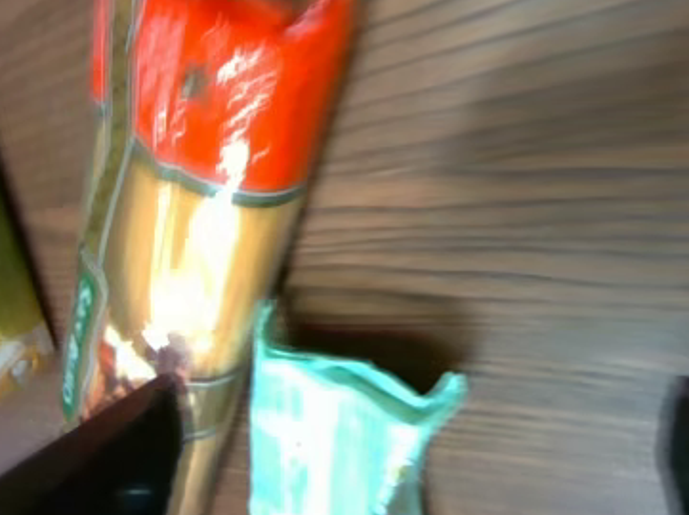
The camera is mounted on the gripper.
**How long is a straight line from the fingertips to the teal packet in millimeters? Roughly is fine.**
approximately 129 millimeters

